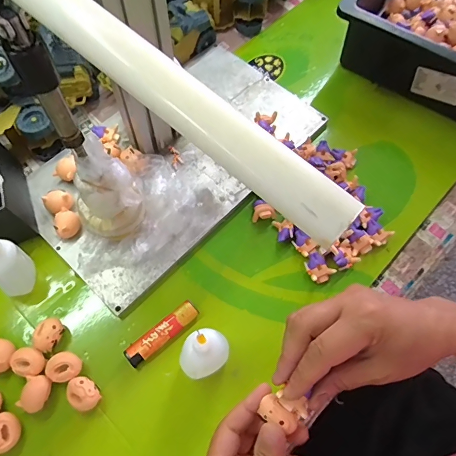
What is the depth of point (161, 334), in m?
0.39
